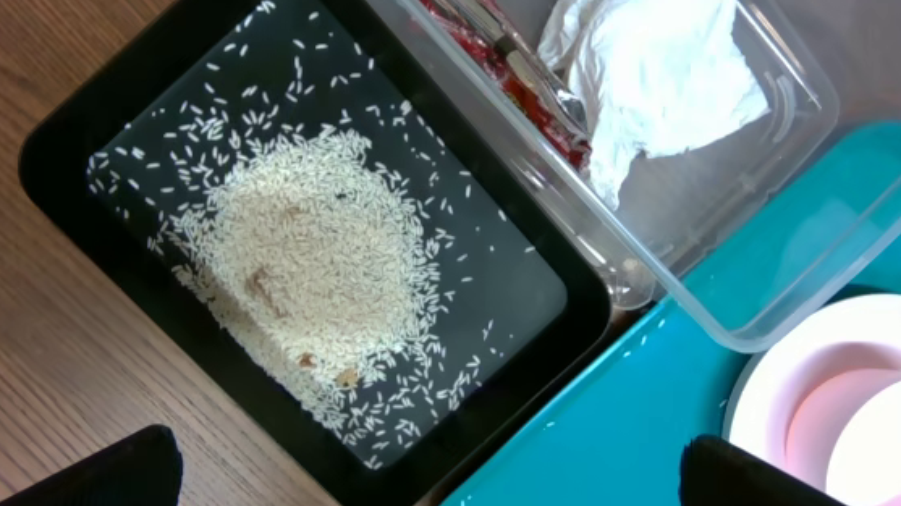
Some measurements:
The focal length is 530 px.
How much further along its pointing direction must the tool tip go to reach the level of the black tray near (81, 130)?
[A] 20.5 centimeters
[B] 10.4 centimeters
A
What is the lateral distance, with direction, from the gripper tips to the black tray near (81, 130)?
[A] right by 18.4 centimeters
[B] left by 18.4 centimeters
B
